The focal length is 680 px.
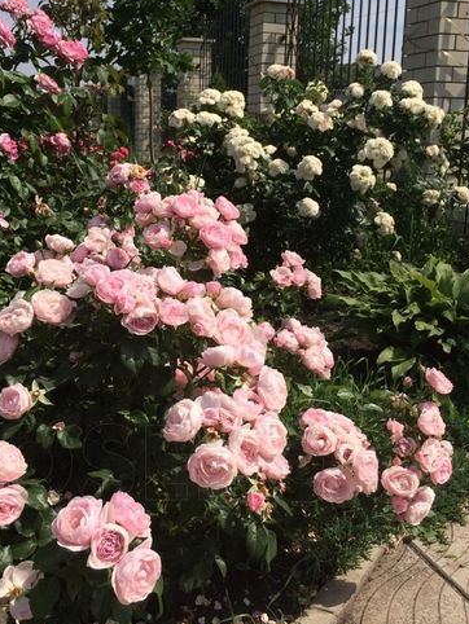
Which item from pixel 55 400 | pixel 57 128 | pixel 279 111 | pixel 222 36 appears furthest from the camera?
pixel 222 36

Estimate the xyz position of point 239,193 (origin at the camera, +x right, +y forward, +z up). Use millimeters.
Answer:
(32, 4805, 838)

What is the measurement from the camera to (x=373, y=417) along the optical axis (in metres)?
2.70

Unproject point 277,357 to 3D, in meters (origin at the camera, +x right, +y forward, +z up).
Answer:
(0.15, 2.33, -0.16)

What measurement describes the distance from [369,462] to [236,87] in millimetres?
9609

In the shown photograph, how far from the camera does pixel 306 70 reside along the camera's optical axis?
325 inches

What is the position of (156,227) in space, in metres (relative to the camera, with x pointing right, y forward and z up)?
(-0.24, 2.10, 0.26)

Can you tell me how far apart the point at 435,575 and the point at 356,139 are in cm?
305

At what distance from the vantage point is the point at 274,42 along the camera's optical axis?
881 cm

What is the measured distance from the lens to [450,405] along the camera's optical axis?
3060 millimetres

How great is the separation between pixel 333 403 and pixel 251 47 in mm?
7483

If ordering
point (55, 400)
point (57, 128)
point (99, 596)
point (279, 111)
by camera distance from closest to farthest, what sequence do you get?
point (99, 596), point (55, 400), point (57, 128), point (279, 111)

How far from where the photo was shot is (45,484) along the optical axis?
1838 millimetres

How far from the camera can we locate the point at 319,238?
15.7 feet

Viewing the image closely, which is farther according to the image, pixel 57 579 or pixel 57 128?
pixel 57 128

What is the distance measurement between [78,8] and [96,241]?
327 centimetres

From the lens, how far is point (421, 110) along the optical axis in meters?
4.49

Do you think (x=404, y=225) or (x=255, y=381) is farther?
(x=404, y=225)

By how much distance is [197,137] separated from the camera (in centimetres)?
489

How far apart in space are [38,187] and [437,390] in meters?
2.53

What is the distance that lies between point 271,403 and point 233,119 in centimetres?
349

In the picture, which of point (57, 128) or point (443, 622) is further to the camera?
point (57, 128)

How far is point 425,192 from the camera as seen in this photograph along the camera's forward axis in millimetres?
4817
